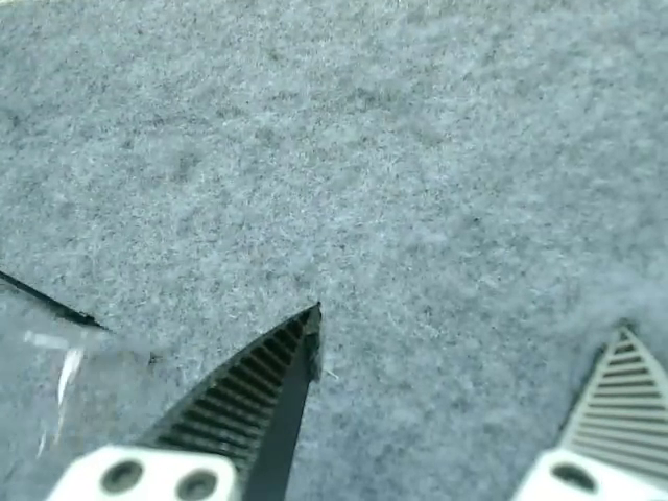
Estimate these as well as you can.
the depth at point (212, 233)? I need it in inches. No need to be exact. Roughly 7 in from the viewpoint.
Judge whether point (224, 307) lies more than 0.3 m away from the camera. no
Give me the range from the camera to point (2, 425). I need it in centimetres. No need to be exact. I'd estimate 18 cm.
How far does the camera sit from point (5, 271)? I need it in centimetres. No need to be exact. 20 cm from the camera.
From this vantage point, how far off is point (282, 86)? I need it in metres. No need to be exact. I'd say 0.18 m.
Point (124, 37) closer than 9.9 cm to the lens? no
